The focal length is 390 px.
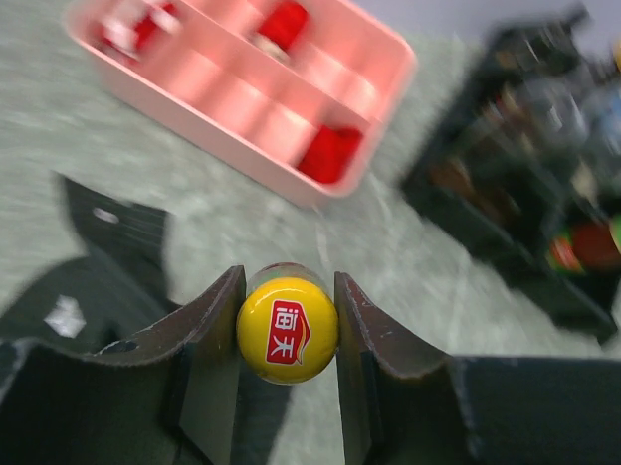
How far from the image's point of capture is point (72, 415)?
0.098 ft

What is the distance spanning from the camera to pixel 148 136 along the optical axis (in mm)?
433

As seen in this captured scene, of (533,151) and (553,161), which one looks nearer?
(533,151)

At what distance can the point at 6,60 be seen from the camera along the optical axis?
41.0 cm

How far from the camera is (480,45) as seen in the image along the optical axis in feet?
2.080

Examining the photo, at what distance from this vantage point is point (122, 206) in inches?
15.41

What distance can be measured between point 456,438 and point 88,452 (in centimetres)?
2.8

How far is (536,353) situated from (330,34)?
49.4 centimetres

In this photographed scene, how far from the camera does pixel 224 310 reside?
99 mm

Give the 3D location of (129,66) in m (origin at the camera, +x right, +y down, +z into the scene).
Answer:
(-0.183, -0.169, 0.391)

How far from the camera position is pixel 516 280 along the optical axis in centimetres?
49.9

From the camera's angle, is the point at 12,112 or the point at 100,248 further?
the point at 12,112

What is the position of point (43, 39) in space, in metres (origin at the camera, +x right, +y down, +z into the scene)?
(-0.297, -0.215, 0.428)

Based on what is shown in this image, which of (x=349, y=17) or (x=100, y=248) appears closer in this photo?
(x=100, y=248)

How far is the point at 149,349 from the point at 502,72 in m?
0.596

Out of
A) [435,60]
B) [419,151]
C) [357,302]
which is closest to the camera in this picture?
[357,302]

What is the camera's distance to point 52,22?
1.428ft

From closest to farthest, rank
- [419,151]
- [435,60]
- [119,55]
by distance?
[119,55] → [419,151] → [435,60]

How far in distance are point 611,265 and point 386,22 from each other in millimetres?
446

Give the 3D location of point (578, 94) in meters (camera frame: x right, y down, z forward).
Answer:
(0.231, -0.119, 0.333)

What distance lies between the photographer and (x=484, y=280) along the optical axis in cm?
51.2

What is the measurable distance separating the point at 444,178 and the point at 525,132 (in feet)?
0.434

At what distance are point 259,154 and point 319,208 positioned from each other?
117 mm
